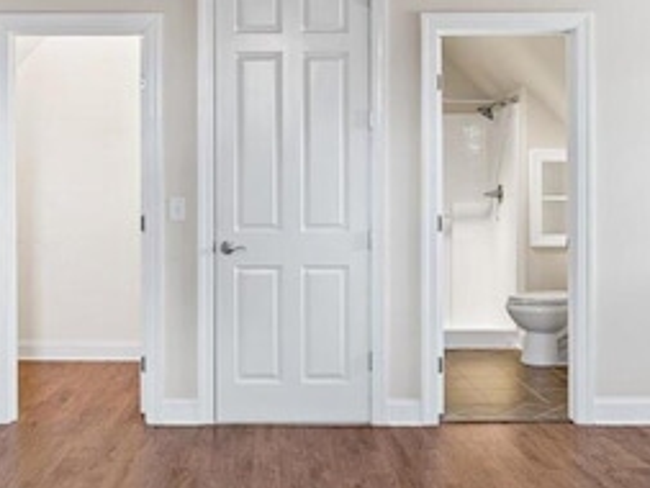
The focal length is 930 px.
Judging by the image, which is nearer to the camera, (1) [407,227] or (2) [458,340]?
(1) [407,227]

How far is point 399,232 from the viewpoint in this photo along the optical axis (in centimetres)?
482

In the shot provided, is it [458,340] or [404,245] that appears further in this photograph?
[458,340]

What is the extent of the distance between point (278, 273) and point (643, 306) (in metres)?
1.86

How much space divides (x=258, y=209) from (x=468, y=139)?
9.53 feet

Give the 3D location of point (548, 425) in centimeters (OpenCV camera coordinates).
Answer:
(112, 91, 485)

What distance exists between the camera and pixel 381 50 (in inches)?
187

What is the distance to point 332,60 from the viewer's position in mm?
4793

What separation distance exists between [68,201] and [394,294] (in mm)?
2982

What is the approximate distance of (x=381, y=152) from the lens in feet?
15.7

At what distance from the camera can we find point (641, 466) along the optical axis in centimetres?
414

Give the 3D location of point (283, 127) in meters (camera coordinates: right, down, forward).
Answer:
(-0.22, -0.61, 4.78)

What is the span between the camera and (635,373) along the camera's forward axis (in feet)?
16.0

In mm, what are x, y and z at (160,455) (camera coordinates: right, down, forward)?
(-746, 952, 4223)

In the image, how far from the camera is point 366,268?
190 inches

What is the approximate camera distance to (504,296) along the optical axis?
7.14 meters

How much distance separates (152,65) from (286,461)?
6.85 feet

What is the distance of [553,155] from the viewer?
22.6 ft

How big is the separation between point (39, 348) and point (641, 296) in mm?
4090

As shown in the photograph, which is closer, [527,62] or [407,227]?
[407,227]

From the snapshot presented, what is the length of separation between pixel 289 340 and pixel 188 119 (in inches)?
49.2
